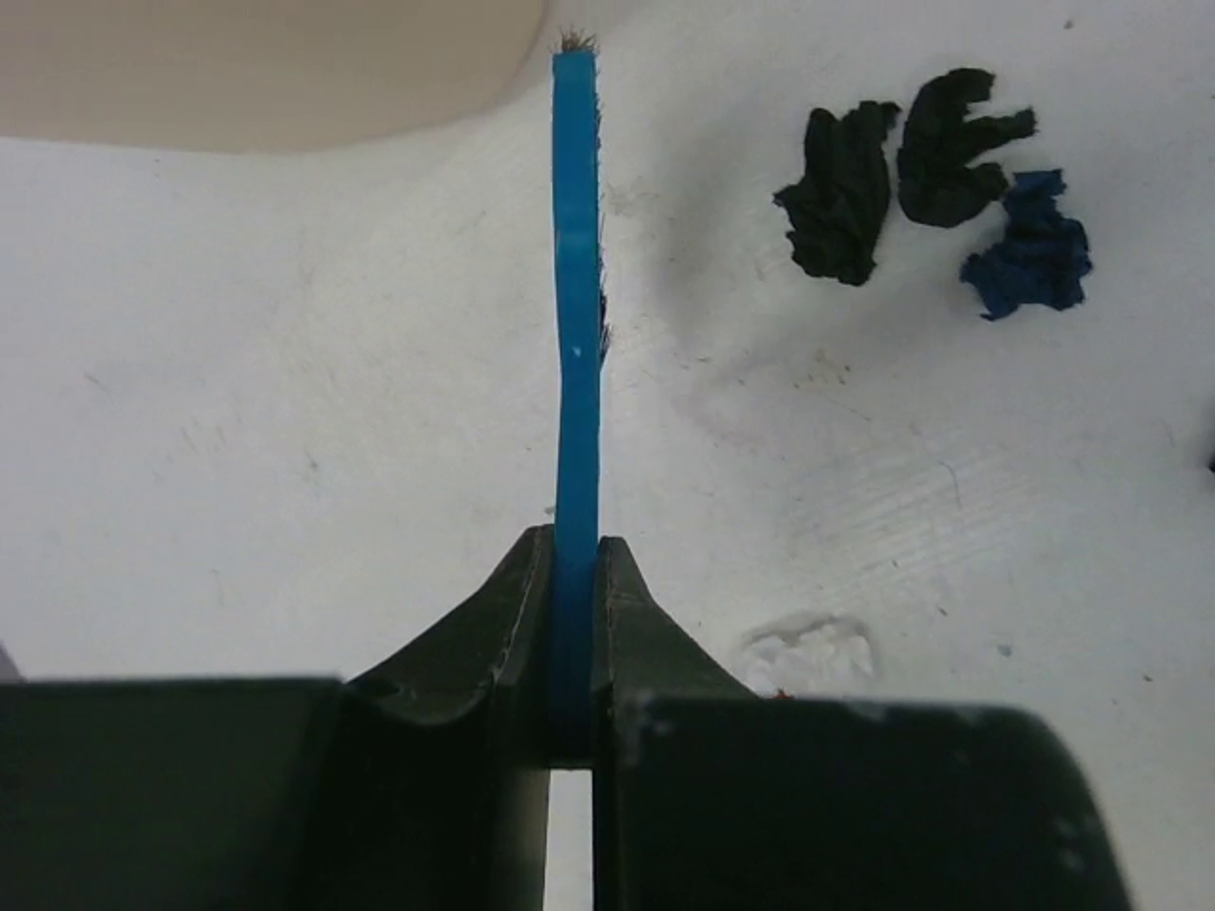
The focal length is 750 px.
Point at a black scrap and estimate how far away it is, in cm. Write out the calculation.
Position in the image: (838, 204)
Edges: (814, 276), (853, 110)
Size in pixels = √((853 − 814)² + (276 − 110)²) = 171 px
Actual size ≈ 5.3 cm
Depth = focal length × actual size / size in pixels = 750 × 5.3 / 171 = 23.2 cm
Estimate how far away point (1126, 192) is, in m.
0.232
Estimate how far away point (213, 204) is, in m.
0.334
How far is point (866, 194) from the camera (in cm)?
24.0
